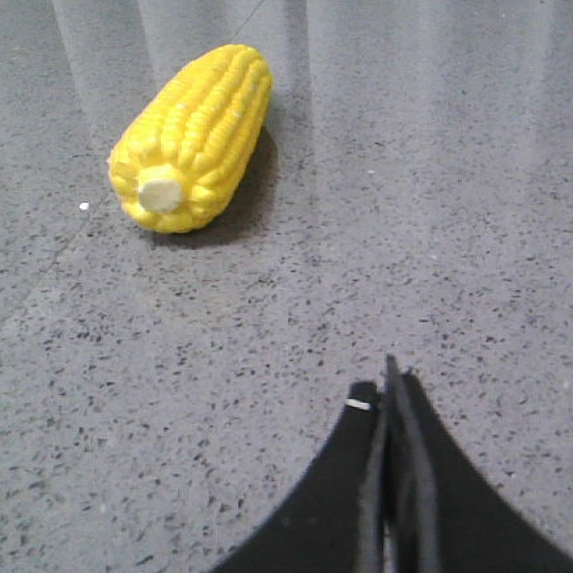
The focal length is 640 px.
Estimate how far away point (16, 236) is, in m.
0.267
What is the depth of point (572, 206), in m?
0.291
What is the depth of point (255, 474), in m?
0.170
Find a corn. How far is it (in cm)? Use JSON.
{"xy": [178, 161], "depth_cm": 24.2}
